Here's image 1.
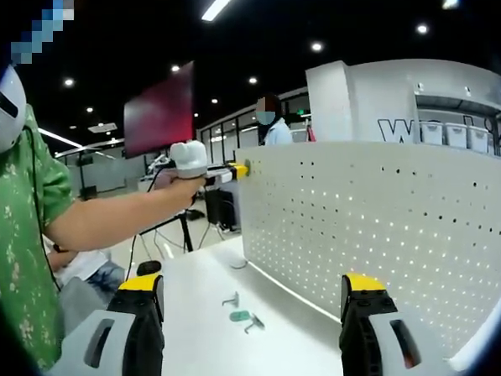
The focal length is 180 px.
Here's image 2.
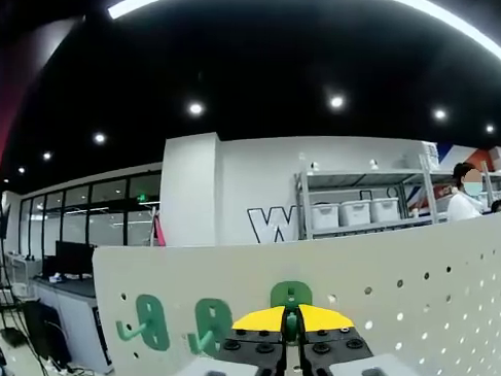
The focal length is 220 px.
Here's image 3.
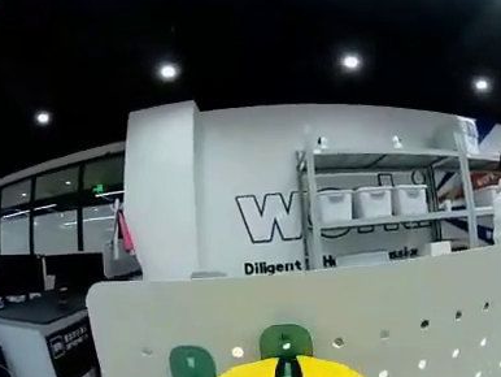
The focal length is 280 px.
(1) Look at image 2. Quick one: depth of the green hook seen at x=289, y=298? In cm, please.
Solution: 11.5 cm
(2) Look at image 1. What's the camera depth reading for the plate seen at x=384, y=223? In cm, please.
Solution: 20.4 cm
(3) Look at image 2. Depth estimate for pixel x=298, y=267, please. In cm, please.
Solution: 12.6 cm
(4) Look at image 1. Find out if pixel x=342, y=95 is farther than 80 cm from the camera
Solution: yes
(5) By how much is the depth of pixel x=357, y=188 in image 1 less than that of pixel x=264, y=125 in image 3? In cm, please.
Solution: 253.6 cm
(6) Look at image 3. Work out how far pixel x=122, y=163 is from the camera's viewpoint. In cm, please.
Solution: 324.1 cm
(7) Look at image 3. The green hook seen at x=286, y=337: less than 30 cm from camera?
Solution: yes
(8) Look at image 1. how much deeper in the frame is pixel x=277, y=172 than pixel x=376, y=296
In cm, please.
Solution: 32.2 cm
